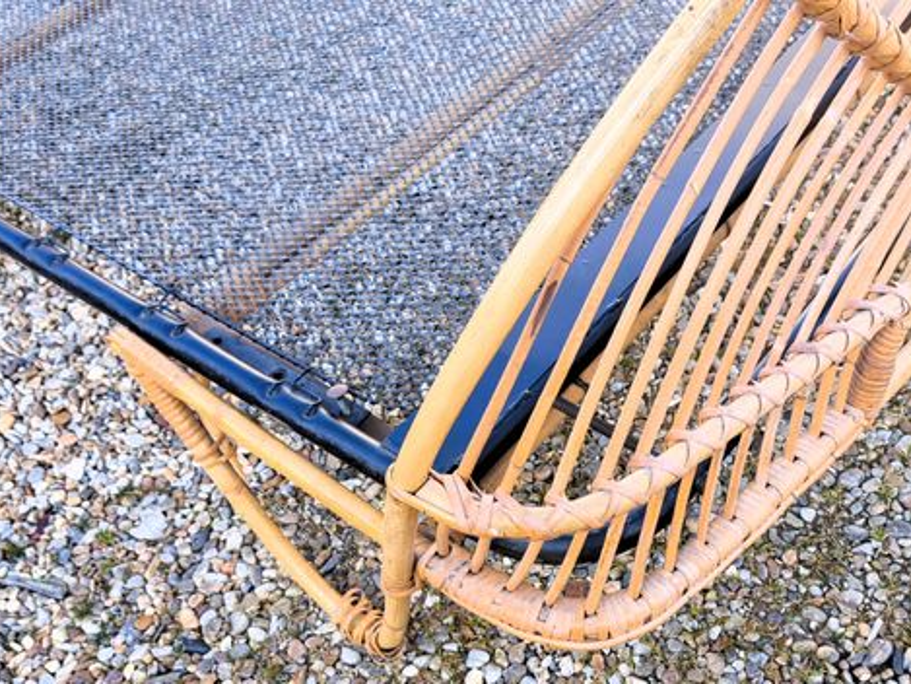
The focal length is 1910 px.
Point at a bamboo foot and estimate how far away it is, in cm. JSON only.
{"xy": [226, 473], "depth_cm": 174.7}
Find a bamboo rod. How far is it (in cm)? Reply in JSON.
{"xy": [249, 434], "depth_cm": 159.2}
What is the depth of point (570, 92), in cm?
180.2
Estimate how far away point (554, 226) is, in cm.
123.4
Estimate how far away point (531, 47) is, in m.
1.853
